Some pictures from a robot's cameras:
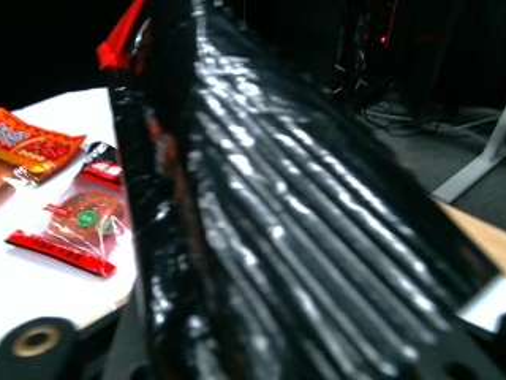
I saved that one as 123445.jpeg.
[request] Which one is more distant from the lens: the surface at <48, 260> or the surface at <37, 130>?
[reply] The farther one is the surface at <37, 130>.
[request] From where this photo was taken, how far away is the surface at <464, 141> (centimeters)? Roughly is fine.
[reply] Around 167 centimetres.
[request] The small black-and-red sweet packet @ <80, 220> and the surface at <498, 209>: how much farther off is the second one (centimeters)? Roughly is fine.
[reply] The surface at <498, 209> sits 102 centimetres further back.
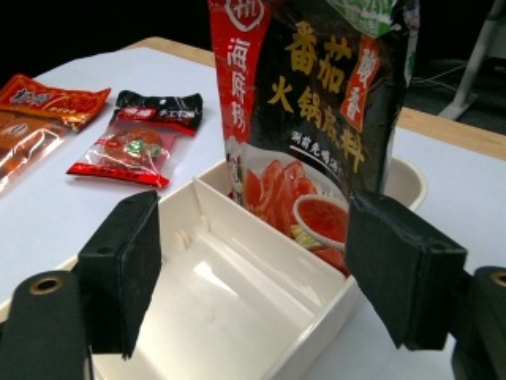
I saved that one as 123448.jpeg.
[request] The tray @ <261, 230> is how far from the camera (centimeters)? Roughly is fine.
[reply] It's 21 centimetres away.
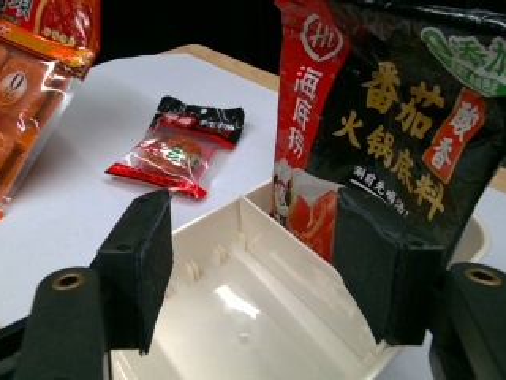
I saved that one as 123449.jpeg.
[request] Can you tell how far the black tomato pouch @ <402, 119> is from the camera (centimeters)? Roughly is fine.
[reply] Looks like 16 centimetres.
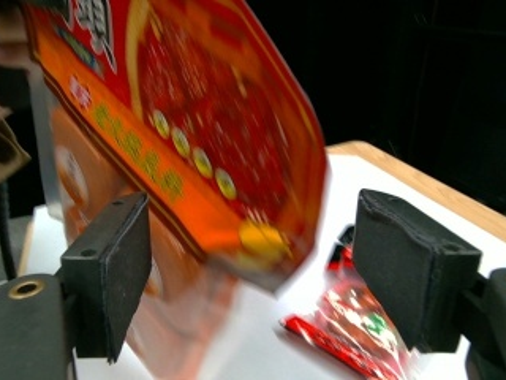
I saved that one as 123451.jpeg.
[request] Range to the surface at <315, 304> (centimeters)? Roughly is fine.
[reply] Its depth is about 33 centimetres.
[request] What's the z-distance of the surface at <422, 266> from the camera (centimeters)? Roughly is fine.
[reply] 7 centimetres, roughly.
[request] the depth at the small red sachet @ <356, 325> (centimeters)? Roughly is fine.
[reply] Around 29 centimetres.
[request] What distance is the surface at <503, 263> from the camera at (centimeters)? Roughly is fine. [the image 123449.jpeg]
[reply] Its depth is about 29 centimetres.
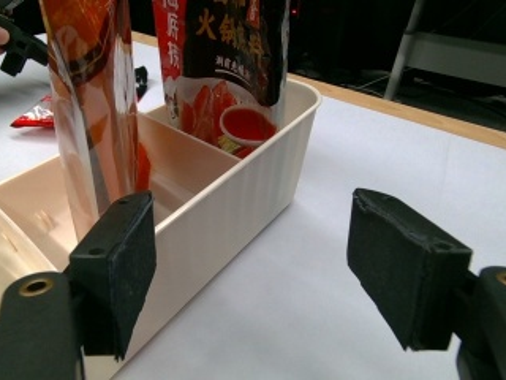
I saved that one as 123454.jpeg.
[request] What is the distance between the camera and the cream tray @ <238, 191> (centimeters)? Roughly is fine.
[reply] Close to 18 centimetres.
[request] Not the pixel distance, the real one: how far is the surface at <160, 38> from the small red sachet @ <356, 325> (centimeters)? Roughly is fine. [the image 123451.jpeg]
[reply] It's about 26 centimetres.
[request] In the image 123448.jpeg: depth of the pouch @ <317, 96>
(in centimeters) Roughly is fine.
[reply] I'd say 17 centimetres.
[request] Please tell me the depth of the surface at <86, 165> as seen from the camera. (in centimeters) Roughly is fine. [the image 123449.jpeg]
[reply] I'd say 37 centimetres.
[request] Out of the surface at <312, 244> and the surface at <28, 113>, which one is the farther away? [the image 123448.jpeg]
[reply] It would be the surface at <28, 113>.
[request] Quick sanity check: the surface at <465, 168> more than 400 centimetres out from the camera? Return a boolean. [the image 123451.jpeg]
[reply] False
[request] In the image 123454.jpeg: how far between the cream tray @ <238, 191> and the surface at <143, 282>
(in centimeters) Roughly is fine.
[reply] ~11 centimetres
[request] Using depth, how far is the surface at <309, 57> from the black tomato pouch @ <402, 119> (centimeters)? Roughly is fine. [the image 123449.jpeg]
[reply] My estimate is 7 centimetres.
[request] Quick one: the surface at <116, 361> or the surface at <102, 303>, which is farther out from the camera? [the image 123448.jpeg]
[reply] The surface at <116, 361> is deeper.
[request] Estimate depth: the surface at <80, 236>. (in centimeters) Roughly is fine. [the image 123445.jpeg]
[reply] 28 centimetres or so.
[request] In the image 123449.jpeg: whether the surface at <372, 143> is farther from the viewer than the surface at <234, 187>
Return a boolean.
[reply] False
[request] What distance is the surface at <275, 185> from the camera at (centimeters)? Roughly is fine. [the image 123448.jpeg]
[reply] Approximately 21 centimetres.
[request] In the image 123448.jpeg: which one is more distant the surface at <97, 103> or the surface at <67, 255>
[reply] The surface at <97, 103> sits farther back.
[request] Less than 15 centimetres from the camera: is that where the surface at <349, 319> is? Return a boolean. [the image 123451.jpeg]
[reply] False
